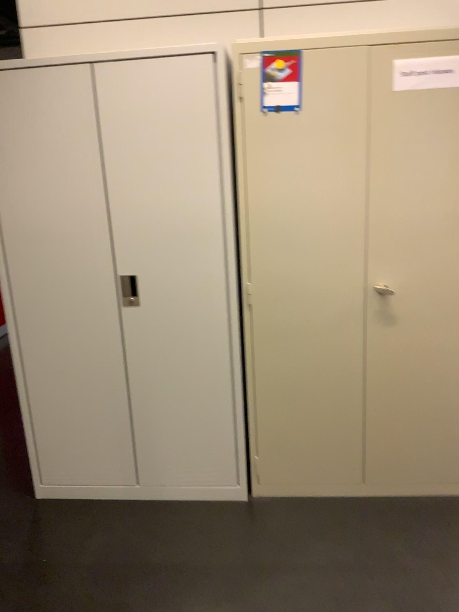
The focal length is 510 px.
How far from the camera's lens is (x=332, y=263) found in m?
2.04

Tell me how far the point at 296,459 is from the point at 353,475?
10.7 inches

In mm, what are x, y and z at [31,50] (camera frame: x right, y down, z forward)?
(-930, -1173, 2406)

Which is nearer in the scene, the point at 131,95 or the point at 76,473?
the point at 131,95

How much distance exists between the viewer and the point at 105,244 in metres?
2.07

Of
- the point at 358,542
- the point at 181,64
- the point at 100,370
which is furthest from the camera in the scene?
the point at 100,370

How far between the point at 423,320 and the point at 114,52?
179 centimetres

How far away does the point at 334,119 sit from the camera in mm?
1911

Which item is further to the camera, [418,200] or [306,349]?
[306,349]

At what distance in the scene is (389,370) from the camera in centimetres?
214

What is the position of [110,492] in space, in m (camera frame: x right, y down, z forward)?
(-0.54, 0.88, 2.34)

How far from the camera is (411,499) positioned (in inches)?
88.3

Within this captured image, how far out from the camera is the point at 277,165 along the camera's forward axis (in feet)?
6.44

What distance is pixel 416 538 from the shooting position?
2020 mm

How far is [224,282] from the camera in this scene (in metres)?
2.06

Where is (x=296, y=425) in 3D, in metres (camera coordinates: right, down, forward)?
(0.30, 0.55, 2.23)

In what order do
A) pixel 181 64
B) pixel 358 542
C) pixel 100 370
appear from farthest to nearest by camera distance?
pixel 100 370, pixel 358 542, pixel 181 64

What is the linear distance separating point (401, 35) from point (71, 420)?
2.05m

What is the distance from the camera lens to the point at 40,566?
1967 millimetres

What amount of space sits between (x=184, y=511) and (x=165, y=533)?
143 millimetres

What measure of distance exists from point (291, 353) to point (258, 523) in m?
0.73

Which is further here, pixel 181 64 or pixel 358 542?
pixel 358 542

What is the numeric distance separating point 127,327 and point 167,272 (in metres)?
0.30
